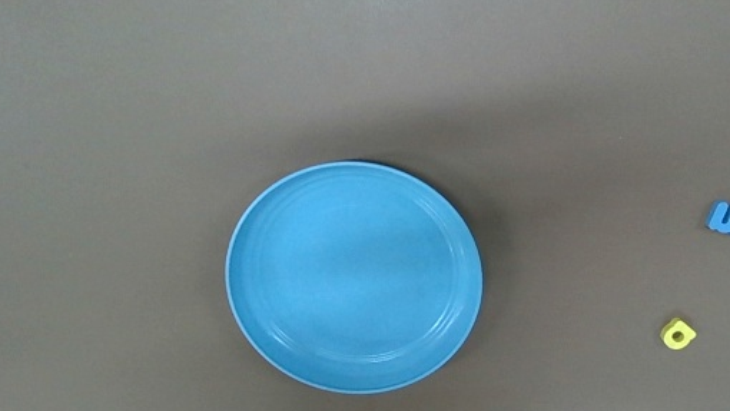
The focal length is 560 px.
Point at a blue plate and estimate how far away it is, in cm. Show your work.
Pixel: (354, 272)
Edge pixels: (226, 277), (481, 277)
Apparent size = 481 - 226 = 255 px
Actual size ≈ 19.6 cm
Distance from the camera = focal length × actual size / apparent size = 560 × 19.6 / 255 = 43.0 cm
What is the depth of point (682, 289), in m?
0.467
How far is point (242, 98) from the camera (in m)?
0.401
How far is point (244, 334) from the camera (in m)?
0.465
